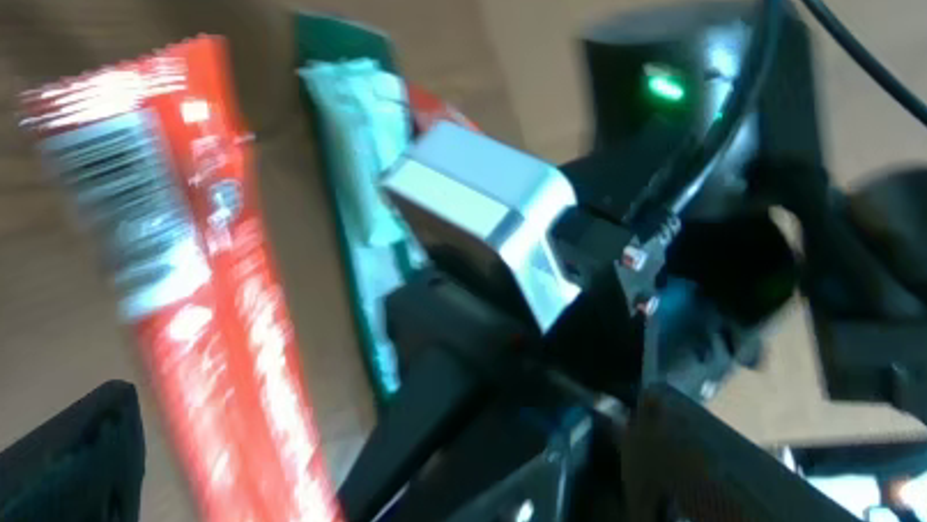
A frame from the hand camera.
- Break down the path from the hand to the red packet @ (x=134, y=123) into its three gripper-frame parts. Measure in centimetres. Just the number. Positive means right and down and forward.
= [-4.0, -2.3, 4.3]
